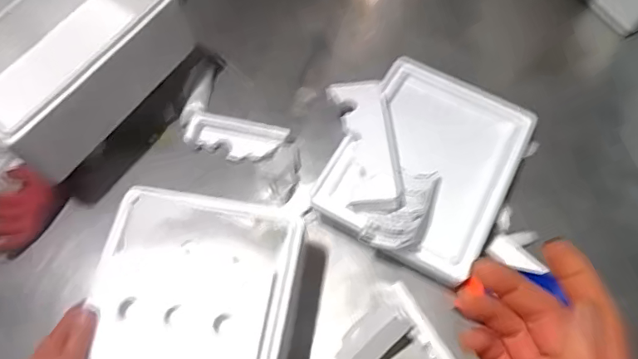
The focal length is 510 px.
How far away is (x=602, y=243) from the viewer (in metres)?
0.71

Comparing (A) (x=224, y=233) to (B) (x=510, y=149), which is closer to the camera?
(A) (x=224, y=233)

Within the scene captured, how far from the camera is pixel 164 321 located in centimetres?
55.6

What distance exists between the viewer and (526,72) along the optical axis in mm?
883

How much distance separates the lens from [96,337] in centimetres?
55.2

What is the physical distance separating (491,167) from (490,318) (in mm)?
469

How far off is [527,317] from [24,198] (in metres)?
0.72

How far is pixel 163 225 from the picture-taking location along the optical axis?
0.60 m

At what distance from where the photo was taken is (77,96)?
2.124 ft

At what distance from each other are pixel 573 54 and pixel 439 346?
54.5 cm

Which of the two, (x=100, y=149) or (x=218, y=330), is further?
(x=100, y=149)

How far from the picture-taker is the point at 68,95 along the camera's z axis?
2.088 ft

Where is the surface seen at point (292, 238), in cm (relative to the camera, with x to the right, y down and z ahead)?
(-3.1, 7.0, 59.4)

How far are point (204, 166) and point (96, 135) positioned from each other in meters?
0.16

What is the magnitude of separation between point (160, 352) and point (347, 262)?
276 millimetres

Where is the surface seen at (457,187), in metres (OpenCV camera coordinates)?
(0.192, 0.011, 0.703)

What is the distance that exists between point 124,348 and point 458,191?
1.521 feet

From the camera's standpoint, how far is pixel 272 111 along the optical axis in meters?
0.81

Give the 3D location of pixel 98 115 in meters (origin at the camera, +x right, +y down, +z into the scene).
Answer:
(-0.296, -0.085, 0.680)

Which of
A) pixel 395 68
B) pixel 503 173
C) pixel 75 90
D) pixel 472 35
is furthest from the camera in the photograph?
pixel 472 35

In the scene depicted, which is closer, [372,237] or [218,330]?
[218,330]

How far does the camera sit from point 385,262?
695 mm

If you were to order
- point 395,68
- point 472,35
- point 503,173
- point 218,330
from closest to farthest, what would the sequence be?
point 218,330
point 503,173
point 395,68
point 472,35
